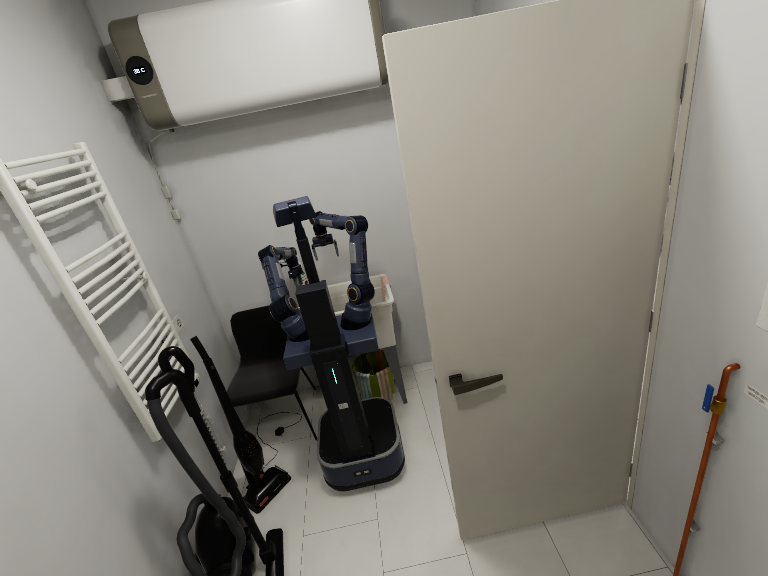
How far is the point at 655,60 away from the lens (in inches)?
42.88

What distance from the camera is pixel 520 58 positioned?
1.049 meters

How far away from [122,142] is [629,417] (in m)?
2.754

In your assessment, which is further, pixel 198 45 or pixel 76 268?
pixel 198 45

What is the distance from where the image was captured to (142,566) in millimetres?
1564

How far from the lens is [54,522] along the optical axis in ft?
4.040

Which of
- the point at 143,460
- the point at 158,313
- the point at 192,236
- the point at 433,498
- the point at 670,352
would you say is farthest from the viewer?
the point at 192,236

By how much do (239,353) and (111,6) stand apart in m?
2.155

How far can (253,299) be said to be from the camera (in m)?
2.780

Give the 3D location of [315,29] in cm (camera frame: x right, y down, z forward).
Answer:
(-33.2, -125.4, 192.4)

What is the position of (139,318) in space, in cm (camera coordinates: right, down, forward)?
(-116.3, 14.5, 188.7)

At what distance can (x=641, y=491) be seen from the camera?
1.773 metres

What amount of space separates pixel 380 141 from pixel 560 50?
1.490 m

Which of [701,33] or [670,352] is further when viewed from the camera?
[670,352]

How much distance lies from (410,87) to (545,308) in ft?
2.799

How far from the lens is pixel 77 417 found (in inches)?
55.26

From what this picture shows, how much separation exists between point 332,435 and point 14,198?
1.788 meters

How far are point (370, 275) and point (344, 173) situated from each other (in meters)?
0.720

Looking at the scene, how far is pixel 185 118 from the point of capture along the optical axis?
6.691ft

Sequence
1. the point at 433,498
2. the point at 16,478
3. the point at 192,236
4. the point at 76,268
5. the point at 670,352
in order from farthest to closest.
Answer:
the point at 192,236 → the point at 433,498 → the point at 76,268 → the point at 670,352 → the point at 16,478

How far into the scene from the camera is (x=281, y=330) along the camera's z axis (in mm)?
2765

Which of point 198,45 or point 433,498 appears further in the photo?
point 433,498

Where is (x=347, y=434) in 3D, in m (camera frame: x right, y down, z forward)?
(-0.189, 0.758, 2.052)
